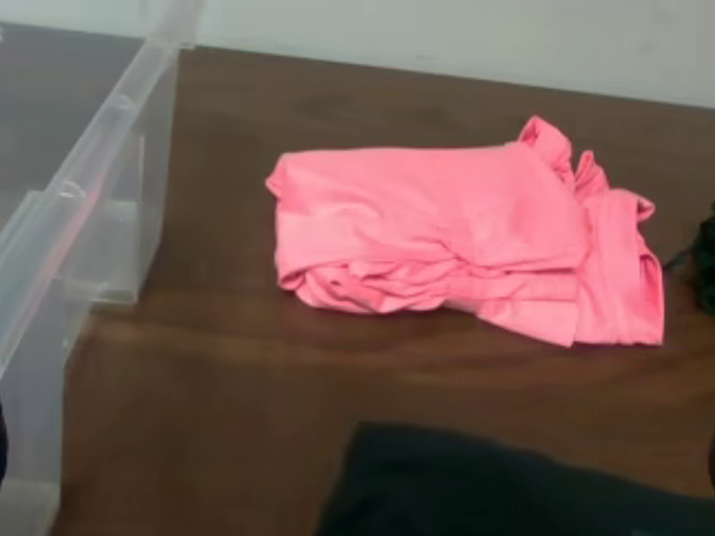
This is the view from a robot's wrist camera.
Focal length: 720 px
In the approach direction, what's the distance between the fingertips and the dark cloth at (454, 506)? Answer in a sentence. The remaining forward travel before the fingers are even with the dark cloth at (454, 506) is 4.2 inches.
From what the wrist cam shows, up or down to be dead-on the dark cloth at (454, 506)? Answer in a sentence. In image space, the end effector points at the dark cloth at (454, 506) after moving down.
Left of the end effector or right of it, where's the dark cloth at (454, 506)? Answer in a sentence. To line up with the dark cloth at (454, 506), the gripper must shift right.
